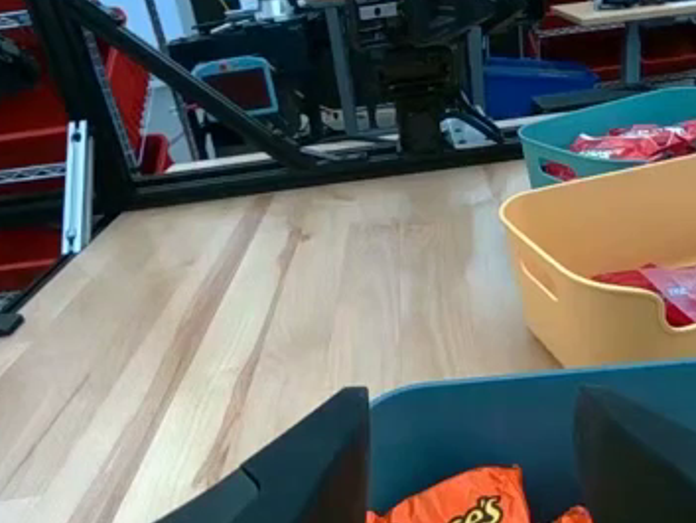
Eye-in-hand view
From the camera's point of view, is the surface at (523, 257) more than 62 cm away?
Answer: no
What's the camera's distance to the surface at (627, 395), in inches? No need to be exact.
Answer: 9 in
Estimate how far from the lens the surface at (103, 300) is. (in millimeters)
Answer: 550 mm
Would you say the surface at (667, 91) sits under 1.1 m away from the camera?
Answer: yes
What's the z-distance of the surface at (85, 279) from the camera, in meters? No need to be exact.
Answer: 0.60 m
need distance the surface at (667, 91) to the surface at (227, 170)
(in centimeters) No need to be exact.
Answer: 49 cm
